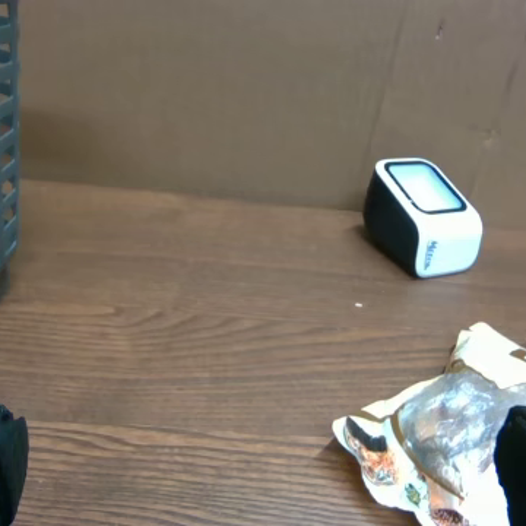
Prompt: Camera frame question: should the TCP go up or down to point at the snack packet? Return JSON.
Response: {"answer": "down"}

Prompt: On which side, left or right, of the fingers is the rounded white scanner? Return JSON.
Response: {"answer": "right"}

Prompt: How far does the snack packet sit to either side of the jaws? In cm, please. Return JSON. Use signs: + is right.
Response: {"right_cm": 10.6}

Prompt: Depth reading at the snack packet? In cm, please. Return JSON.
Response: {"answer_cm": 28.3}

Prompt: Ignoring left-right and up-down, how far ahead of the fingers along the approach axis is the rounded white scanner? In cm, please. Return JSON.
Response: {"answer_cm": 37.4}

